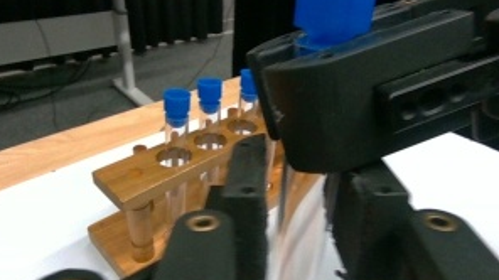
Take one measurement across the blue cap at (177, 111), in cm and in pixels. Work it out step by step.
Actual span: about 2.2 cm
Edges: (177, 88), (177, 125)
Apparent span = 125 - 88 = 37 px
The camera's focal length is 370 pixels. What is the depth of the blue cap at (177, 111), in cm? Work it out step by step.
Distance from the camera = focal length * actual span / apparent span = 370 * 2.2 / 37 = 22.0 cm
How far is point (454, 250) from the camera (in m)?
0.068
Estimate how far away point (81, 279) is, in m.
0.066
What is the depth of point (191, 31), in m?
2.498
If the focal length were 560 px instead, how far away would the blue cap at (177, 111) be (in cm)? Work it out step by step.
Distance from the camera = focal length * actual span / apparent span = 560 * 2.2 / 37 = 33.3 cm
